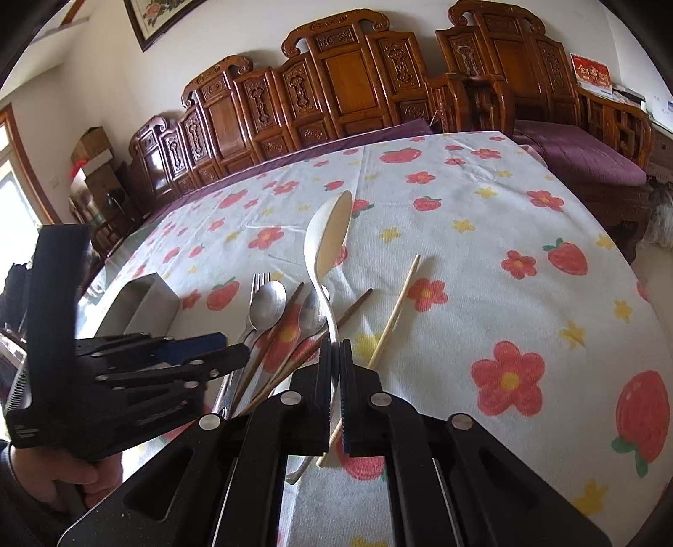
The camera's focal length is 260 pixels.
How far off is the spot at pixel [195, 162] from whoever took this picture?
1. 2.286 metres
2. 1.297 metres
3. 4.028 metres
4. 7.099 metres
2. 1.297 metres
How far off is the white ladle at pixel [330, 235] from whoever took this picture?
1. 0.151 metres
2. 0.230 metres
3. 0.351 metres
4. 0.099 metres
1. 0.151 metres
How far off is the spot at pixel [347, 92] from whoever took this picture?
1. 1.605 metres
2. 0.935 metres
2. 0.935 metres
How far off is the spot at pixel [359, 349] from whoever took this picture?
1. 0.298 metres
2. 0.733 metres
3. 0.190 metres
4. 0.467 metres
3. 0.190 metres
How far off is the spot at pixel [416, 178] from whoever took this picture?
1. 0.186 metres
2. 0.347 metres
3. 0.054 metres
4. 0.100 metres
2. 0.347 metres
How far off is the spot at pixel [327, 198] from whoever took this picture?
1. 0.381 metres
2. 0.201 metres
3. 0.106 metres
1. 0.381 metres
